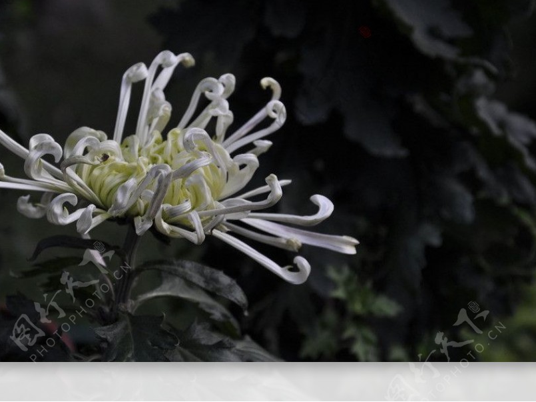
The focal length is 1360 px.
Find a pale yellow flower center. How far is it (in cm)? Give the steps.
Pixel: (142, 163)
Opposite edges: (80, 169), (224, 177)
Size in the image = sqrt((224 - 80)^2 + (177 - 169)^2) = 144 px
Real size: about 5.3 cm
Depth = focal length * real size / size in the image = 1360 * 5.3 / 144 = 50.1 cm
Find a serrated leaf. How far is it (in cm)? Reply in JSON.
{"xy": [417, 5], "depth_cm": 66.7}
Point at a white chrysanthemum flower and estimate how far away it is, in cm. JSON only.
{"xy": [164, 173], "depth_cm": 48.1}
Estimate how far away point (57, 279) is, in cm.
51.8
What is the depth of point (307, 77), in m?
0.67
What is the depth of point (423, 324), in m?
0.73
